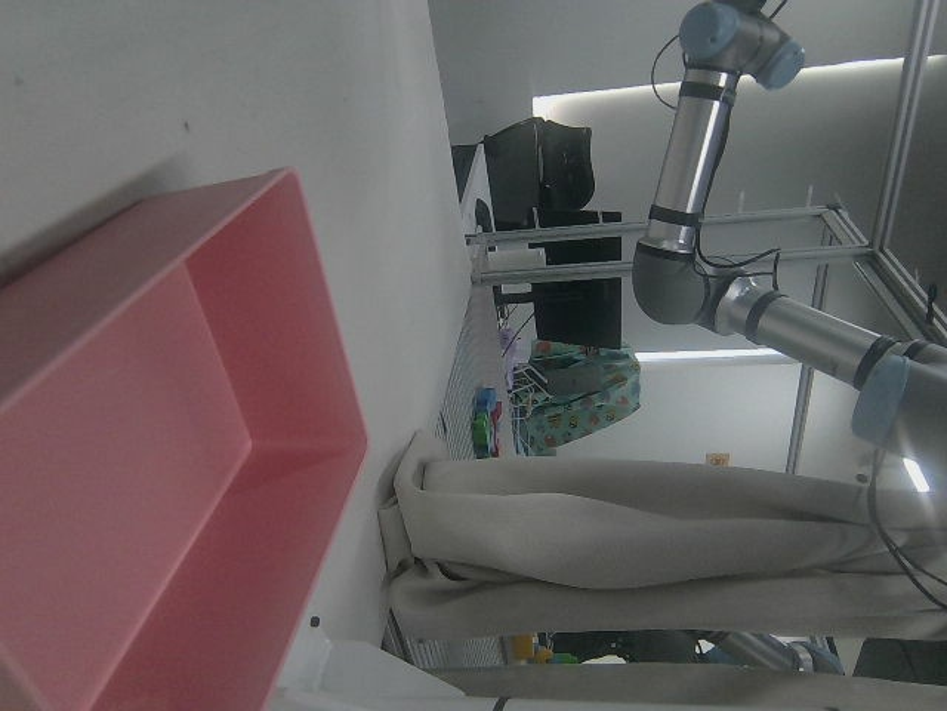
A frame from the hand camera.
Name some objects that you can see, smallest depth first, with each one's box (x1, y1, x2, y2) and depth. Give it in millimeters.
pink plastic box: [0, 170, 365, 711]; 480 mm
beige cloth: [380, 433, 947, 638]; 849 mm

